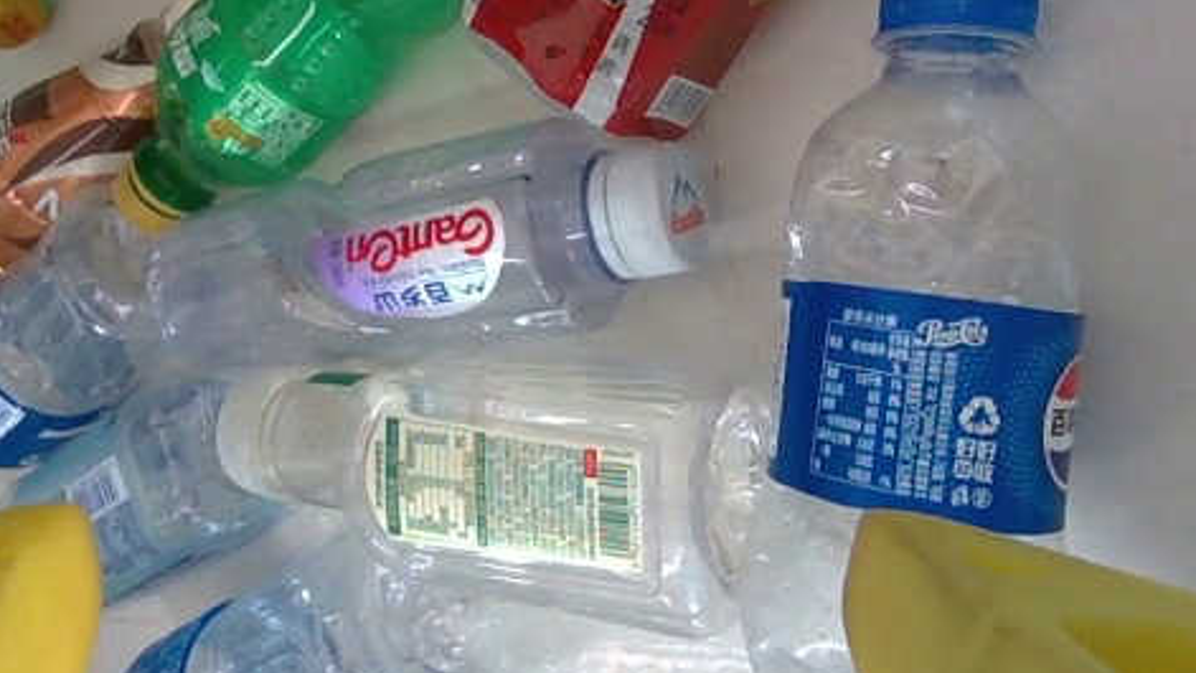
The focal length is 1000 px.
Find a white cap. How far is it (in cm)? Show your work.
Pixel: (648, 199)
Opposite edges: (647, 146), (647, 275)
Apparent size = 275 - 146 = 129 px
Real size ≈ 3.0 cm
Depth = focal length · real size / apparent size = 1000 · 3.0 / 129 = 23.3 cm
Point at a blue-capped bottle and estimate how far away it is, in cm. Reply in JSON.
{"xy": [930, 313], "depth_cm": 18.0}
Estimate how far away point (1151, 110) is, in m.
0.208
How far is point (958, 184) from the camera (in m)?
0.183
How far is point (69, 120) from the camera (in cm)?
35.7
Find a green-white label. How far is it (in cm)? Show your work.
Pixel: (450, 486)
Opposite edges: (499, 557), (516, 437)
Apparent size = √((516 - 499)² + (557 - 437)²) = 121 px
Real size ≈ 2.8 cm
Depth = focal length · real size / apparent size = 1000 · 2.8 / 121 = 23.1 cm
